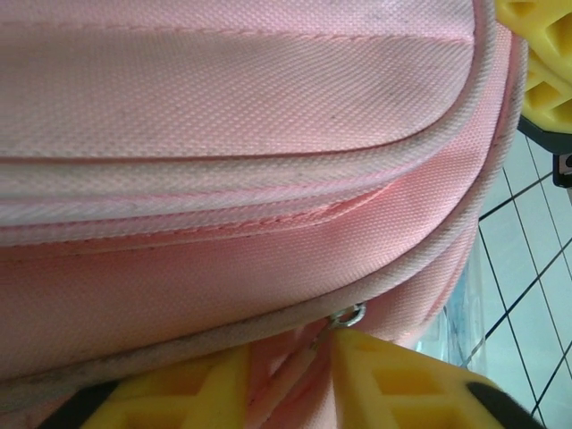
**Question:** Checking: how far is pixel 533,152 from my camera right now?
Options: 48cm | 31cm
**Answer:** 48cm

**Question:** What is the depth value of pixel 568,214?
Options: 8cm | 28cm | 15cm | 52cm
**Answer:** 52cm

**Question:** Does pixel 571,283 sit beyond the 30cm mark from the camera?
Options: Yes | No
**Answer:** Yes

**Question:** Depth of pixel 461,37 from the viewer?
Options: 8cm | 5cm
**Answer:** 8cm

**Question:** Depth of pixel 365,259 from the viewer?
Options: 2cm | 17cm | 8cm | 4cm
**Answer:** 8cm

**Question:** how far away is pixel 235,367 from the camera in this shot
Options: 13cm | 7cm
**Answer:** 7cm

